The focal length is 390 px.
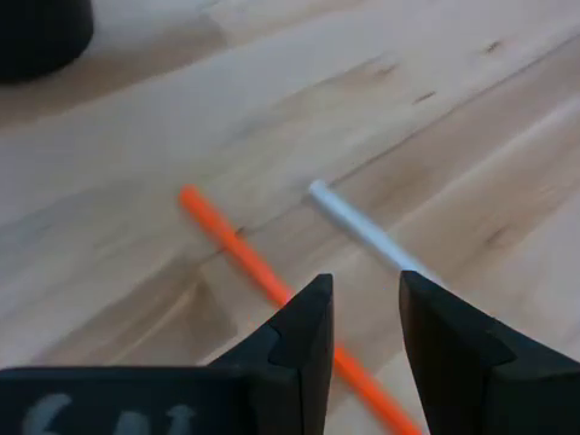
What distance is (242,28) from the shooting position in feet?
0.76

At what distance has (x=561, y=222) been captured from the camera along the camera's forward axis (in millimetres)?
191

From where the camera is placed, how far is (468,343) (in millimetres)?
62

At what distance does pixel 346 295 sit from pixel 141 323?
0.263 ft

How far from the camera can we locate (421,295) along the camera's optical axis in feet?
0.28

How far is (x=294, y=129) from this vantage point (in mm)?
201

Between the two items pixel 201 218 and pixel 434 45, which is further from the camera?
pixel 434 45

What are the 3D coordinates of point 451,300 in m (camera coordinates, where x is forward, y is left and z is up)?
(0.082, -0.035, -0.018)

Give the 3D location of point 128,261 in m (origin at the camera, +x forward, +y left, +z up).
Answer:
(0.162, 0.064, -0.018)

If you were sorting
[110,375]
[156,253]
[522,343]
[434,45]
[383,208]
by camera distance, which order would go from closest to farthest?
[110,375] → [522,343] → [156,253] → [383,208] → [434,45]

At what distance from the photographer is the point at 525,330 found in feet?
0.54

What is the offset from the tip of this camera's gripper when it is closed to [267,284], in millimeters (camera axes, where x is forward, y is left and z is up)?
(55, 30, -8)

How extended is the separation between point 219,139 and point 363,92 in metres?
0.09

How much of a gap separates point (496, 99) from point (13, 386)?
0.846ft

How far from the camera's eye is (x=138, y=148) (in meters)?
0.19

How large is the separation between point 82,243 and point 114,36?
0.12m

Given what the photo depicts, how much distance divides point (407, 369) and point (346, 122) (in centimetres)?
12.5

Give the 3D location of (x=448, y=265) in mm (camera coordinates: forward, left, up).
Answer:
(174, -74, -22)

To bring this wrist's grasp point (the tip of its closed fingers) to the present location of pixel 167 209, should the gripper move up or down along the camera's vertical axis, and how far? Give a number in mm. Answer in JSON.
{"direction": "up", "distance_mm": 23}

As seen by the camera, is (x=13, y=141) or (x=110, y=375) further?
(x=13, y=141)

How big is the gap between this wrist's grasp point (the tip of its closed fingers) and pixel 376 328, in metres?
0.06

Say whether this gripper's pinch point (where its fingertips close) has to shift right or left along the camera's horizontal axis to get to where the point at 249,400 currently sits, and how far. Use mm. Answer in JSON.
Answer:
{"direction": "left", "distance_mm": 25}

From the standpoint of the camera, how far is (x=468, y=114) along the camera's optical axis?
22.0 centimetres

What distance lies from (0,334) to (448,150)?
211 millimetres

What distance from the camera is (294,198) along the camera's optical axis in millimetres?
183

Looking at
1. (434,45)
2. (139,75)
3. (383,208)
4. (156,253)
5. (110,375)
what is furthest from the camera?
(434,45)

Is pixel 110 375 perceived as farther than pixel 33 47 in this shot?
No
